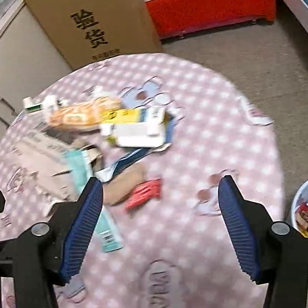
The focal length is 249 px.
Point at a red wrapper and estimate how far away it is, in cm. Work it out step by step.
Location: (145, 192)
Edge pixels: (123, 204), (162, 184)
Size in pixels = √((162 - 123)² + (204 - 184)²) = 44 px
Actual size ≈ 5.5 cm
Distance from the camera = focal length · actual size / size in pixels = 249 · 5.5 / 44 = 31.1 cm
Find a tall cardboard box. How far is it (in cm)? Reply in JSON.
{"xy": [90, 7], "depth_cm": 97.5}
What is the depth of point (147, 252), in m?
0.273
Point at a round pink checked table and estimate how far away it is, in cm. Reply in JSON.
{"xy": [199, 120], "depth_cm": 36.0}
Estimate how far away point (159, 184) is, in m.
0.310
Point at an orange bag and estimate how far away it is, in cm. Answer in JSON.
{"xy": [83, 113], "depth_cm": 38.6}
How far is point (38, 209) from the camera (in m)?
0.352
